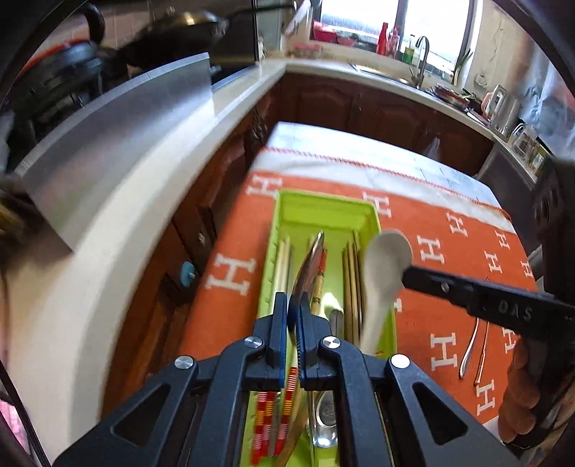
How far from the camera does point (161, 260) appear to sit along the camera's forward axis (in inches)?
9.03

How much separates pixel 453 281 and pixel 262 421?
0.604ft

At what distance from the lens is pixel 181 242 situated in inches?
10.84

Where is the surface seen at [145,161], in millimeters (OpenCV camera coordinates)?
(-155, -90, 195)

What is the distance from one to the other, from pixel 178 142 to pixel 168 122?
4.5 cm

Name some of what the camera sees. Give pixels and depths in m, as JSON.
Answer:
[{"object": "metal spoon", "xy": [309, 262], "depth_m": 0.120}, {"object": "green tray", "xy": [325, 211], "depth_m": 0.266}]

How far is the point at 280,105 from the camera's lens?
0.82 meters

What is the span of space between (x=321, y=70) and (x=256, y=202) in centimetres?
75.4

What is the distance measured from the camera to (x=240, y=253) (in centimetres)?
25.0

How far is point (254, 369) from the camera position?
0.07m

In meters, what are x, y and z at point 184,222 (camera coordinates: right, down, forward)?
(-0.136, -0.029, 0.275)

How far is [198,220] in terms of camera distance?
1.043ft

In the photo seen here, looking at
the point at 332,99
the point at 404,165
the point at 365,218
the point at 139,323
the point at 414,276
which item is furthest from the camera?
the point at 332,99

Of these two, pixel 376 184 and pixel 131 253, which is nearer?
pixel 131 253

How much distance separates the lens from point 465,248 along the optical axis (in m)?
0.29

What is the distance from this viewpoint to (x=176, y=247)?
0.26m
